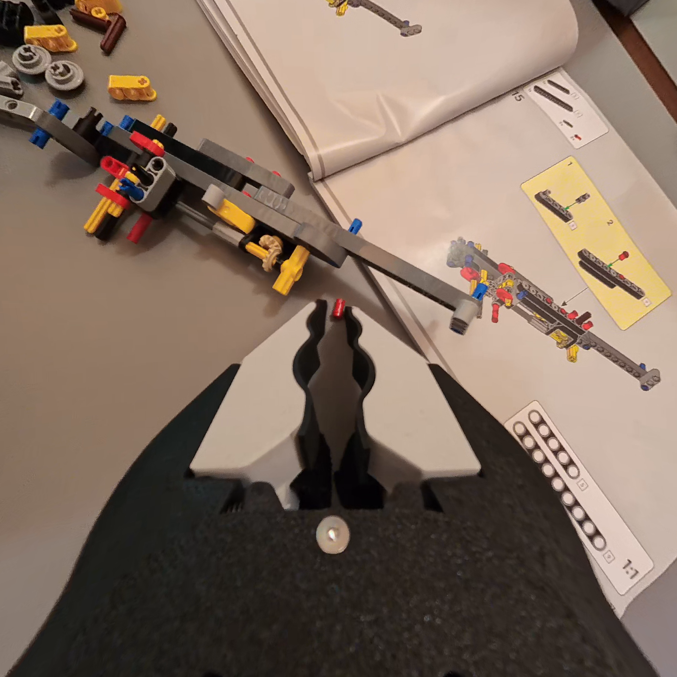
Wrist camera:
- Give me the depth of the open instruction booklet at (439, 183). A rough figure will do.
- 17 cm
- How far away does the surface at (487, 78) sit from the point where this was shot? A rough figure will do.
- 17 cm
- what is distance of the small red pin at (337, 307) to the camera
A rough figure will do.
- 15 cm
